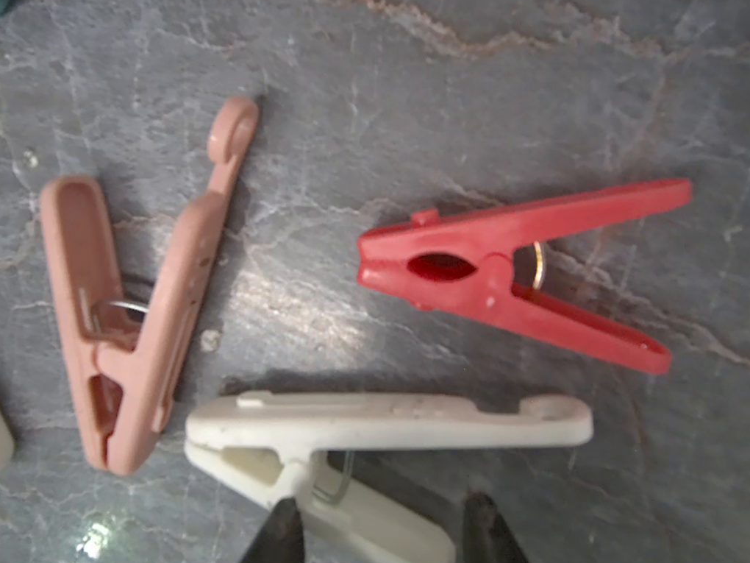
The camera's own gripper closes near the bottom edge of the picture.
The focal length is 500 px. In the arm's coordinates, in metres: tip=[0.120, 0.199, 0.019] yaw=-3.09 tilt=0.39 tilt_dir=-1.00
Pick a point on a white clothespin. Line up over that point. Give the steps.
White clothespin: pixel (382, 420)
Going straight down, the gripper lands at: (382, 511)
Gap right in the picture ≈ 0.001 m
Gap up in the picture ≈ 0.020 m
Picture right, in the arm's axes = (cos(yaw), sin(yaw)) = (cos(-3.09), sin(-3.09)) = (-0.999, -0.052)
Picture up, in the arm's axes = (-sin(yaw), cos(yaw)) = (0.052, -0.999)
Move = gap right × picture right + gap up × picture up = 0.001 × (-0.999, -0.052) + 0.020 × (0.052, -0.999) = (0.000, -0.020) m
New position = tip + move = (0.120, 0.199) + (0.000, -0.020) = (0.120, 0.179) m
Distance to move = √(0.000² + (-0.020)²) = 0.02000 m
Already lined up (within 0.02 m)? 0.02000 ≥ 0.02, so no
